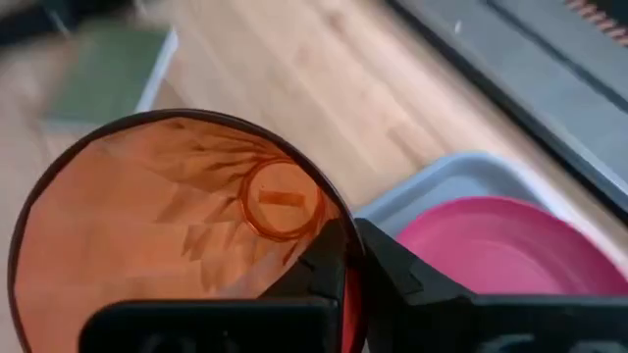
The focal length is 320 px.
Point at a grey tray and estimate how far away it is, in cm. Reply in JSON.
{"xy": [465, 175], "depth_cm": 36.8}
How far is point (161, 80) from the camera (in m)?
0.43
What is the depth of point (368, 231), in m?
0.09
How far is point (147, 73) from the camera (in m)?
0.43
